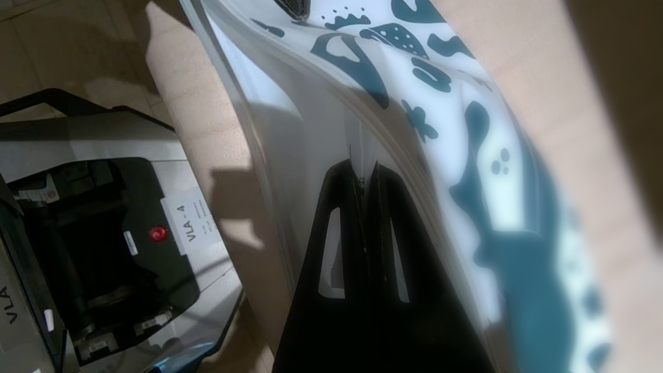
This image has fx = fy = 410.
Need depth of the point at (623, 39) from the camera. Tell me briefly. Approximately 21.6 cm.
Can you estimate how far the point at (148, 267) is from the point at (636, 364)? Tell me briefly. Just about 67.4 cm.
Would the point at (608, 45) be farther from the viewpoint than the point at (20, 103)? nope
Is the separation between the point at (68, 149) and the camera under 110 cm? yep
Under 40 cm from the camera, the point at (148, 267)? nope
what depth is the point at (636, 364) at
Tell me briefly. Looks like 21.7 cm.
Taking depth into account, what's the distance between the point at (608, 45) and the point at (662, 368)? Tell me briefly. Roughly 17.5 cm.
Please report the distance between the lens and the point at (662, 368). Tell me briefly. Depth: 21.8 cm.
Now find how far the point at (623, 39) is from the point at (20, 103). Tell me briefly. Just about 84.7 cm.
